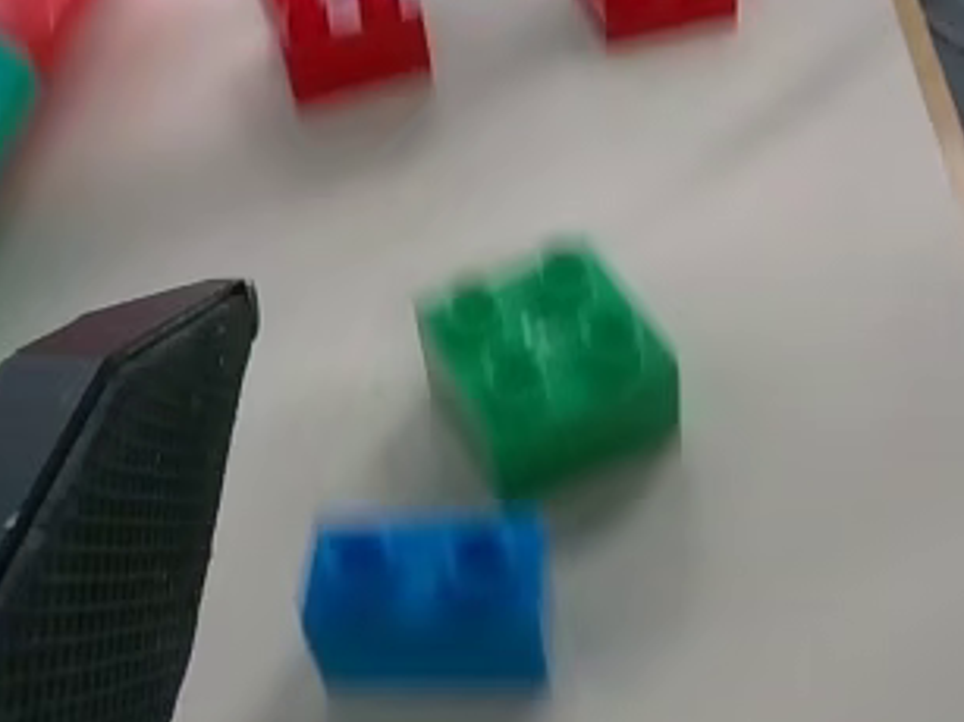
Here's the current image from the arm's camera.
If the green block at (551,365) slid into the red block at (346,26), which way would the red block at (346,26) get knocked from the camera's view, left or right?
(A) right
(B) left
B
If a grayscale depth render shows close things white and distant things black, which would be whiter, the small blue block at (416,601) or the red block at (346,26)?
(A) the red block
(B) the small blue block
B
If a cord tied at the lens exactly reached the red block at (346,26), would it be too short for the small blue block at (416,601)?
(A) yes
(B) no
B
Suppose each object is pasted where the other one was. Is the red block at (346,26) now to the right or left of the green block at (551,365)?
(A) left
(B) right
B
